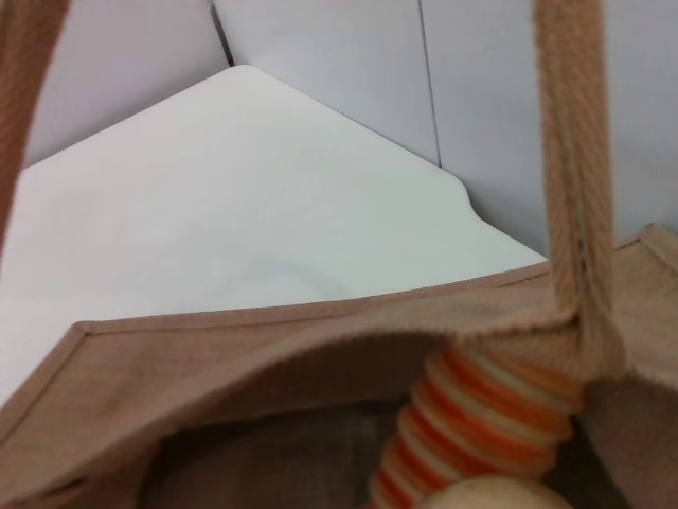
Determine the additional camera distance of the spot at (x=67, y=186) over the spot at (x=269, y=273). Measure in inches. Answer in JSON.

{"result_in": 6.4}

What is the Euclidean distance between the spot at (x=67, y=186) and the spot at (x=103, y=285)? Measure in inches. Answer in JSON.

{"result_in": 7.1}

which one closer to camera, the spot at (x=103, y=285) or the spot at (x=126, y=126)? Answer in JSON.

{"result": "spot at (x=103, y=285)"}

what's the real distance the spot at (x=471, y=230) to the spot at (x=269, y=273)
Measure in inches. Answer in JSON.

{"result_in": 5.9}

Estimate the distance from the camera to the spot at (x=92, y=99). Measure in inches. Answer in JSON.

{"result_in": 28.3}

Could you estimate how far the spot at (x=471, y=230) is from the camera? Measure in inches. Answer in JSON.

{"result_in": 18.1}

The spot at (x=41, y=192): more than 10 inches from the lens or not? Answer in JSON.

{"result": true}

